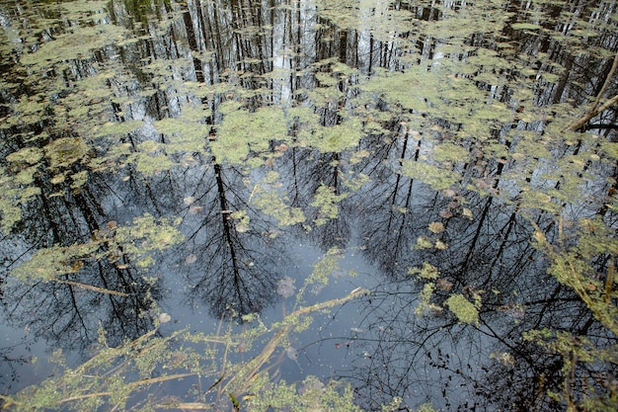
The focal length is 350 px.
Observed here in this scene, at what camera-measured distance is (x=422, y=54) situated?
21.0ft

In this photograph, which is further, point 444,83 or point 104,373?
point 444,83

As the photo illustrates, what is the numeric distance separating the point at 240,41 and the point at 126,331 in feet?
21.6

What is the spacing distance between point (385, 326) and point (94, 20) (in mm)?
10637

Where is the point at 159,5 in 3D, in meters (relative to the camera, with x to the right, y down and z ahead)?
(-4.43, -5.94, 10.25)

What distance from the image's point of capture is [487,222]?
3211 millimetres

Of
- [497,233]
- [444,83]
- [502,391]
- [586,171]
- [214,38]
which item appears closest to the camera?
[502,391]

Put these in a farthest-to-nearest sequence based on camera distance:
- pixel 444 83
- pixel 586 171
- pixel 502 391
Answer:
1. pixel 444 83
2. pixel 586 171
3. pixel 502 391

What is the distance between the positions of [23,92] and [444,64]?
22.9ft

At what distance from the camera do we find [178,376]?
2.27 meters

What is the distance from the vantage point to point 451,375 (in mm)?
2227

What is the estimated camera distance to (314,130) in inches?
175

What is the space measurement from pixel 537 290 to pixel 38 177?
5062 mm

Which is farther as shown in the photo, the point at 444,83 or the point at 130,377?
the point at 444,83

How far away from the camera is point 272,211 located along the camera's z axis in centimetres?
340

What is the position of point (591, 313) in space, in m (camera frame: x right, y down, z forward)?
(1.99, 0.76, 2.44)

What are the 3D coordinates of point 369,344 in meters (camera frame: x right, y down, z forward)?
(0.42, 0.95, 2.39)

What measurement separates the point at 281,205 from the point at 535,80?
4.69 metres

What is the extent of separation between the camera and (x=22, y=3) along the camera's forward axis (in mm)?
10961

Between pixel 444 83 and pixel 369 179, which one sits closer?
pixel 369 179

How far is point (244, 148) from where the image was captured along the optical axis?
419 cm

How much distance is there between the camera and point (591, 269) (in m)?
2.71

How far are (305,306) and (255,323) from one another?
39cm
